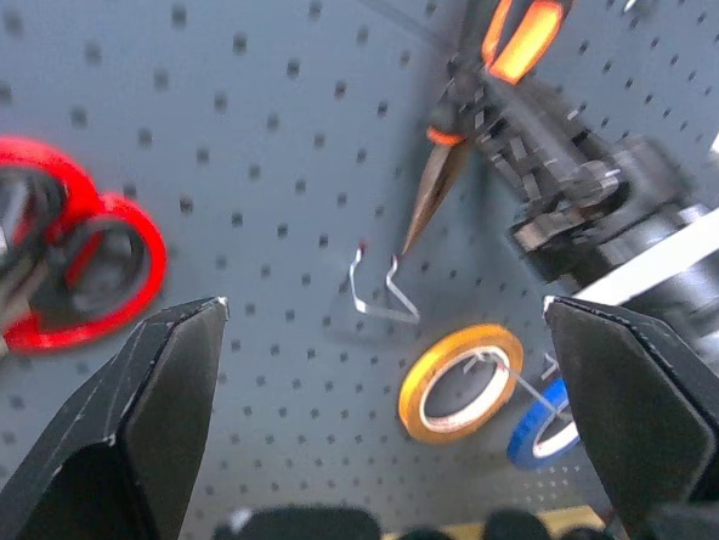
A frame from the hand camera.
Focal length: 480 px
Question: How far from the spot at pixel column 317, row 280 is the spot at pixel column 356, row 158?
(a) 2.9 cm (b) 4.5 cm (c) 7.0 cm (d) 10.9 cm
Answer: (c) 7.0 cm

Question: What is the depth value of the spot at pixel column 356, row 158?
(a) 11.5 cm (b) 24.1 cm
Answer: (b) 24.1 cm

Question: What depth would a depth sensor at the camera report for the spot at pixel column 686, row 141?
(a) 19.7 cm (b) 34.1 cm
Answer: (b) 34.1 cm

